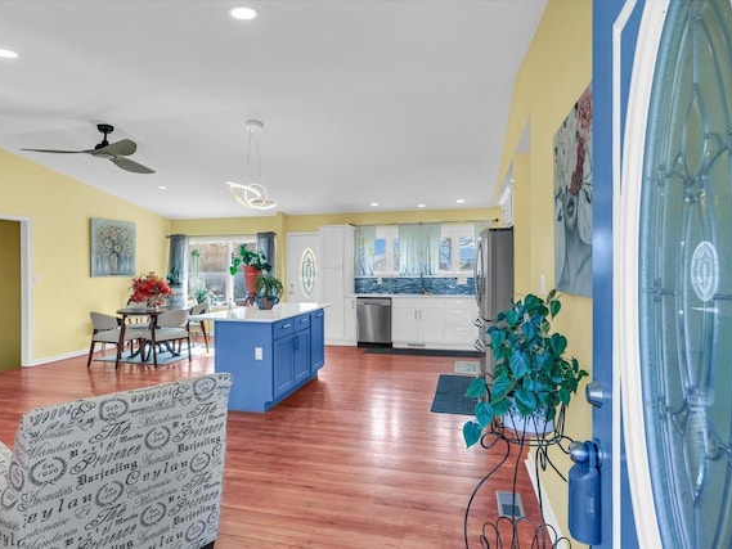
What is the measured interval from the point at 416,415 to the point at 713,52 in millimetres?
3611

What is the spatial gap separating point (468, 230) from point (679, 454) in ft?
22.7

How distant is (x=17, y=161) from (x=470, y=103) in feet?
18.9

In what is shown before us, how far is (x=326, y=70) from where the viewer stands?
3127mm

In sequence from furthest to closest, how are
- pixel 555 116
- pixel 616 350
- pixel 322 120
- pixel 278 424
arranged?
1. pixel 322 120
2. pixel 278 424
3. pixel 555 116
4. pixel 616 350

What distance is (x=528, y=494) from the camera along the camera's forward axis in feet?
8.22

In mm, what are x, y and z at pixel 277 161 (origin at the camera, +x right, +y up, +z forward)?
(-1100, 1403, 5323)

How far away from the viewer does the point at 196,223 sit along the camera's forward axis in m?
8.40

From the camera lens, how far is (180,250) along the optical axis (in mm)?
8272

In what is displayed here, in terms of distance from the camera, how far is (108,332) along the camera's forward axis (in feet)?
19.6

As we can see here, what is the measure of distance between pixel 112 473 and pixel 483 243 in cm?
304

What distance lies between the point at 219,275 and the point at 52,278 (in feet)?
9.39

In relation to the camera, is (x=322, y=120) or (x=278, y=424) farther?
(x=322, y=120)

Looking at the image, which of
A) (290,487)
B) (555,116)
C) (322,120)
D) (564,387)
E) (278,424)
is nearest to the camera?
(564,387)

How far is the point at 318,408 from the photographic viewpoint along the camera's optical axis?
4010mm

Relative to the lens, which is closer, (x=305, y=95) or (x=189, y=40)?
(x=189, y=40)

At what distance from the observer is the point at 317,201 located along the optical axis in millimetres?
6977

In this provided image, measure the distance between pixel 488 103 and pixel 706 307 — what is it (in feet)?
11.8

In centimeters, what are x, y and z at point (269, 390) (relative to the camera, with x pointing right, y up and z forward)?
(-88, -105, 389)

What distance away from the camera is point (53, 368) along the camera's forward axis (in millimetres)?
5711

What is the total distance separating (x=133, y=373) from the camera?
5.41 m

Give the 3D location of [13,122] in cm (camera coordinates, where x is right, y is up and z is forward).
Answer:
(-372, 160, 452)

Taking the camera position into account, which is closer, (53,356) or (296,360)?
(296,360)
